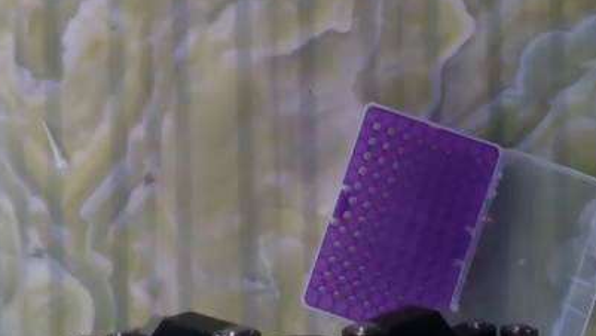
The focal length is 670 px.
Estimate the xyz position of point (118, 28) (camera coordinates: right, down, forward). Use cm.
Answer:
(-11.3, -8.7, 42.1)

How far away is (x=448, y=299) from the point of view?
38.5cm

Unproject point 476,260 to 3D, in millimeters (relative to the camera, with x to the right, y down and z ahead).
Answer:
(113, 58, 426)

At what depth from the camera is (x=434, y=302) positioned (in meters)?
0.39

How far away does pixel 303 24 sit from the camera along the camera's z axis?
1.380 ft

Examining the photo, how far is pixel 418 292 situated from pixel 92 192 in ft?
0.69

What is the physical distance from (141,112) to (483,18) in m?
0.23

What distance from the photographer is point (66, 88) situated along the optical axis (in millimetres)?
423

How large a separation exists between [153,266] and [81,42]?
14.8cm

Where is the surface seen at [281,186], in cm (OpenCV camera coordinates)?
(-1.0, 1.2, 42.7)

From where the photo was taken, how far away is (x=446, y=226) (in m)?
0.38

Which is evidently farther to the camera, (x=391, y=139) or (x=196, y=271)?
(x=196, y=271)

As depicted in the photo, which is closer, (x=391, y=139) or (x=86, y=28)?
(x=391, y=139)

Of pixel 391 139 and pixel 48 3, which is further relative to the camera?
pixel 48 3

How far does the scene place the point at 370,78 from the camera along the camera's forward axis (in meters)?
0.42

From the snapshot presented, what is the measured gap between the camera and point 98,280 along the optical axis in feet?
1.41

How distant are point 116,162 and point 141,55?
0.227 feet

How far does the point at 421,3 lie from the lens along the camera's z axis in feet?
1.38

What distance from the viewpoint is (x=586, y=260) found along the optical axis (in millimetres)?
425

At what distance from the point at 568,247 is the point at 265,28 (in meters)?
0.24

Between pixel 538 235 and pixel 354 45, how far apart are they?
167mm
